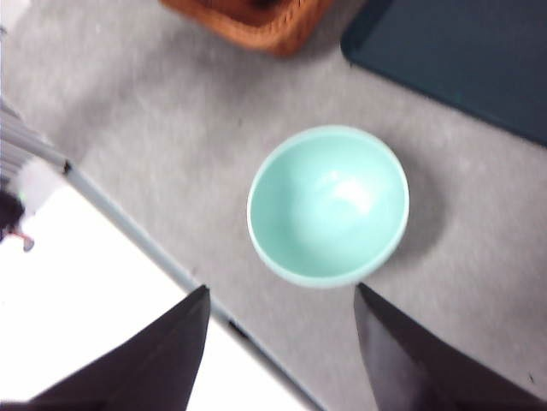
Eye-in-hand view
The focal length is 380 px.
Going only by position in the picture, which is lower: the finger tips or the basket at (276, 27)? The finger tips
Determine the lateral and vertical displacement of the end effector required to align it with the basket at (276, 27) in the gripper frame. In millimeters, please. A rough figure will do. 4 left and 93 up
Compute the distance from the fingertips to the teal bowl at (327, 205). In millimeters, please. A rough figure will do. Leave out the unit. 217
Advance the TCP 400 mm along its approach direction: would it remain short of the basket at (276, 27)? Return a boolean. False
